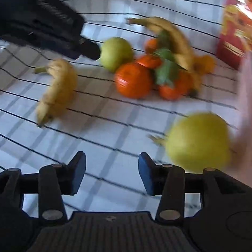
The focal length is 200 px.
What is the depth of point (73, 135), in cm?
24.0
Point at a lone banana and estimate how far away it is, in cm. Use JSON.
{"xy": [57, 90], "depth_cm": 25.7}
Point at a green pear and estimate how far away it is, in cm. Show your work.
Position in the image: (117, 54)
Endpoints: (100, 63), (130, 43)
Size in the image = √((130 - 100)² + (63 - 43)²) = 36 px
Physical size ≈ 5.8 cm
Depth = focal length · physical size / size in the image = 200 · 5.8 / 36 = 32.2 cm
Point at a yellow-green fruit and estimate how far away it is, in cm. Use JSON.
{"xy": [198, 142], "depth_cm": 15.5}
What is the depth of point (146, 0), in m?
0.38
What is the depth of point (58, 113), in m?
0.25
